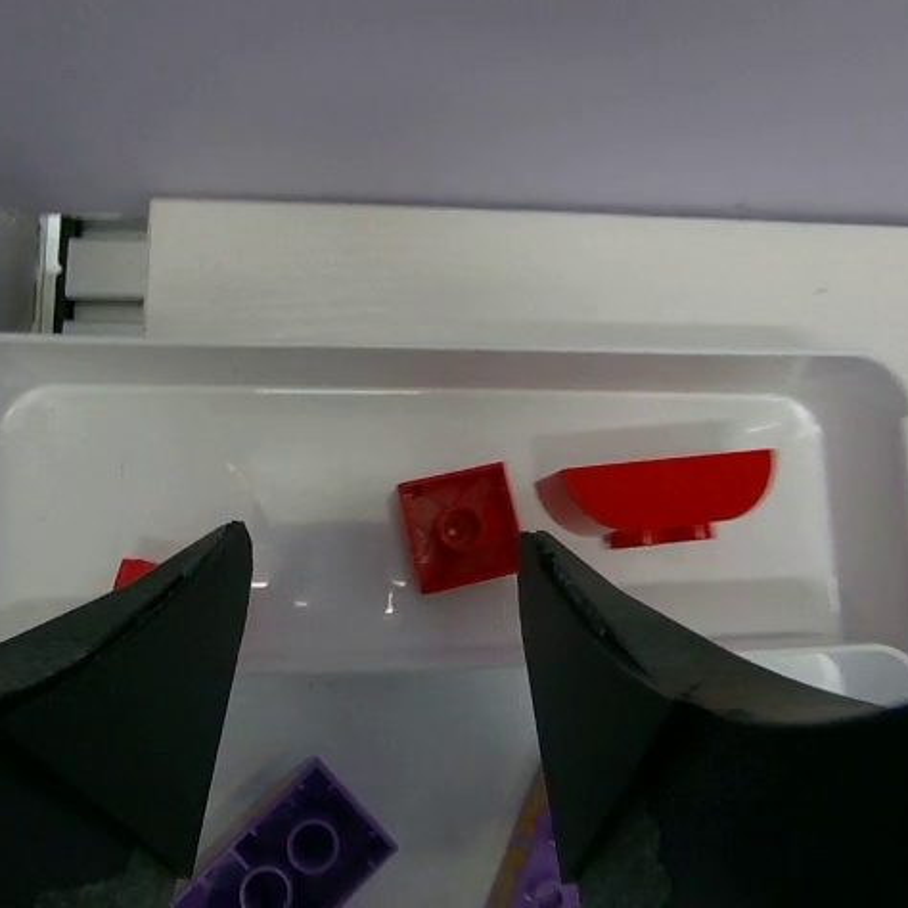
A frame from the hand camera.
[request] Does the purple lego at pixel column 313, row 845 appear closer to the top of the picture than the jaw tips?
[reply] No.
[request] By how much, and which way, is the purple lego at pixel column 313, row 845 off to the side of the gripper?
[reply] 1.9cm to the left to line up with the purple lego at pixel column 313, row 845.
